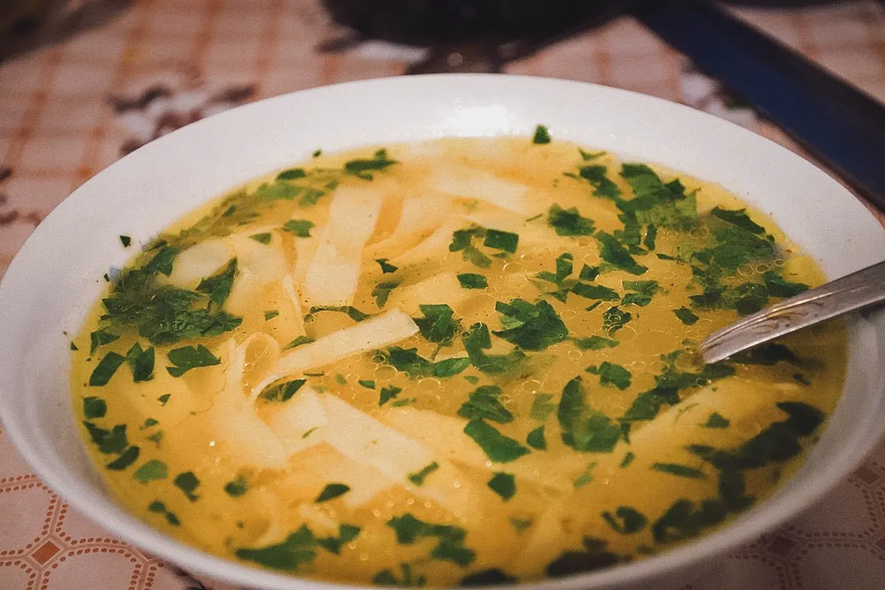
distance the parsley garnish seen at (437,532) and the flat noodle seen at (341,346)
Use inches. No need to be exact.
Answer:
approximately 2 inches
